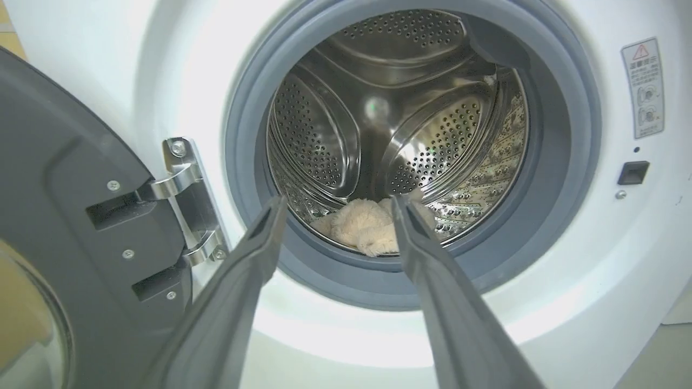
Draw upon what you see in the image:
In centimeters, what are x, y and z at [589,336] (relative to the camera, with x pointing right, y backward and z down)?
(29.5, -29.7, 17.9)

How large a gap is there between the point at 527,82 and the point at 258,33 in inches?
9.51

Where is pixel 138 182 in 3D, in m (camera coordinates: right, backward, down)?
(-0.160, -0.205, -0.003)

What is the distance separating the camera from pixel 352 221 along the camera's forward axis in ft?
1.39

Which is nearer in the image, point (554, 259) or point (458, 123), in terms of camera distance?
point (554, 259)

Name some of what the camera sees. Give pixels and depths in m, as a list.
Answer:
- plush toy (365, 226): 0.407 m

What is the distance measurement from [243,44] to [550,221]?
320mm

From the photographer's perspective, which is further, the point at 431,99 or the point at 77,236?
the point at 431,99

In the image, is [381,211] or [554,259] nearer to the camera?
[554,259]

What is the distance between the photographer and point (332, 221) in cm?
45.3

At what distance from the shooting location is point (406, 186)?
0.67 metres

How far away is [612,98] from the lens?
0.662 ft

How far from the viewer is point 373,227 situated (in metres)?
0.40

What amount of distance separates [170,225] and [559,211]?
36.2cm

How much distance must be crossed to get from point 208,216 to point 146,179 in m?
0.07

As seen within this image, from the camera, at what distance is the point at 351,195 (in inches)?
26.99

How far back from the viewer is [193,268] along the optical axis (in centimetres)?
29.1

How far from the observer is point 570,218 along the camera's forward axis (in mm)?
250
